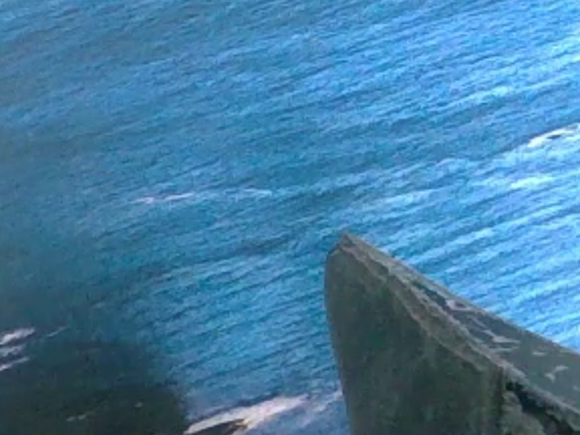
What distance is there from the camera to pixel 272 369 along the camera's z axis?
175mm

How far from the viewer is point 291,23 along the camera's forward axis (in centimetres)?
19.6

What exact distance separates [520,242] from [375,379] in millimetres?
80

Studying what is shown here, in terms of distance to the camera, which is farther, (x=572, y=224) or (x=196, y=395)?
(x=572, y=224)

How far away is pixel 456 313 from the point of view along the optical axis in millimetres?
112

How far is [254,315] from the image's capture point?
0.578ft

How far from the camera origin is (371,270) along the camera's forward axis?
0.129 metres

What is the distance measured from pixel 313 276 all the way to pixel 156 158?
0.040 m

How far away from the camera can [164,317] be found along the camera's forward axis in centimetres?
17.1

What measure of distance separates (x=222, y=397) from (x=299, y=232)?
0.122 ft

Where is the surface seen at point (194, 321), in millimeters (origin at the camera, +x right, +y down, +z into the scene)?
(-19, 20, 172)

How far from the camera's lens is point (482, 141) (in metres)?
0.201

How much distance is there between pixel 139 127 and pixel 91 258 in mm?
30

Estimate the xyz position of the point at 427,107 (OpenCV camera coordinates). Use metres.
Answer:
(0.029, -0.024, 0.200)

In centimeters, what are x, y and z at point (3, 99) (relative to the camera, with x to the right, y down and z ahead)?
(-6.0, -2.4, 17.3)

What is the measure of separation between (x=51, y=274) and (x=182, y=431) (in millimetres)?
39

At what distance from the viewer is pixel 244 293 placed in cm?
17.7

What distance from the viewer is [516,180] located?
200 millimetres

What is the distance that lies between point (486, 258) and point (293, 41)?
2.42 inches
